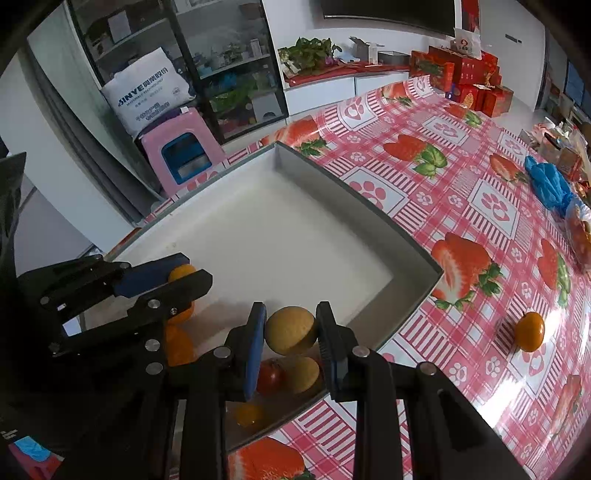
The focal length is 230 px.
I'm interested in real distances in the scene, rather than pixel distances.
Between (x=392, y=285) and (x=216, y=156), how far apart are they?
1.014 m

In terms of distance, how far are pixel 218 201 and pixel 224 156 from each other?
0.873m

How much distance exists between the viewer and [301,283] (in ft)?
0.595

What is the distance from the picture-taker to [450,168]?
22.6 cm

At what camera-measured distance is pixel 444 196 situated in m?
0.205

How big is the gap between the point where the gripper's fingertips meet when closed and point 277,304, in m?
0.048

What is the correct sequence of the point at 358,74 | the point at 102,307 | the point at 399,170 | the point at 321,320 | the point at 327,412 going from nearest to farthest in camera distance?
the point at 321,320
the point at 327,412
the point at 102,307
the point at 399,170
the point at 358,74

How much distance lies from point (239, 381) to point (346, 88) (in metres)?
1.736

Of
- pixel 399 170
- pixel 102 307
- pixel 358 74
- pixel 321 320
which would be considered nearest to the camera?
pixel 321 320

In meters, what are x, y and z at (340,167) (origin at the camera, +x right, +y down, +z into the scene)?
(0.060, -0.100, 0.250)

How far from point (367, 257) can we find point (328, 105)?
156.7cm

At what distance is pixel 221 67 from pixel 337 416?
1432 millimetres

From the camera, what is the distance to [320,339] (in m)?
0.099

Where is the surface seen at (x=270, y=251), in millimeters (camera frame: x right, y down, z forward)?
(-17, -1, 201)

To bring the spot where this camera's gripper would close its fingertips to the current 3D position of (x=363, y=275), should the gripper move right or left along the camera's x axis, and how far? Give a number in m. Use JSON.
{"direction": "right", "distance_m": 0.058}

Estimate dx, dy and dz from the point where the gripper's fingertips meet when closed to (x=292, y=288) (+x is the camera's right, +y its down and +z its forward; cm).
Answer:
(0.1, -0.8, 5.1)

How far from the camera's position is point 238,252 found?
0.675ft

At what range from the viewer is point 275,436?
0.125m

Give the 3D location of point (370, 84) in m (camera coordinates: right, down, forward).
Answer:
(0.602, -1.252, 1.271)

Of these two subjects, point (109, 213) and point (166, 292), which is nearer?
point (166, 292)

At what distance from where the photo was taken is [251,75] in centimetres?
101.9

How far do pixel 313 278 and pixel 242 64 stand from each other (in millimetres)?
1350

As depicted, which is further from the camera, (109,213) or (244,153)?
(109,213)

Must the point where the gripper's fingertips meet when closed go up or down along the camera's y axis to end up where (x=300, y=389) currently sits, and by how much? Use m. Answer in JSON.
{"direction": "down", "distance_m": 0.048}

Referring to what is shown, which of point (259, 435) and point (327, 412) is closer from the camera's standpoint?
point (259, 435)

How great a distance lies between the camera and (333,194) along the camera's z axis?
200mm

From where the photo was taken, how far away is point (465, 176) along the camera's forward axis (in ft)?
0.708
